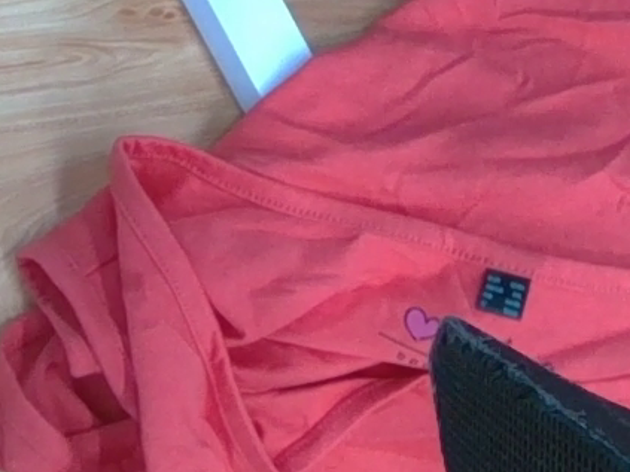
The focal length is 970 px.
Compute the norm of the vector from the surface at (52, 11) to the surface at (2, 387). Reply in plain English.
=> About 0.144m apart.
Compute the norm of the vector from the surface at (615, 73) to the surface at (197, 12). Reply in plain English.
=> About 0.166m apart.
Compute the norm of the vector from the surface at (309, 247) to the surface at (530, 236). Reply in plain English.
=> About 0.082m apart.
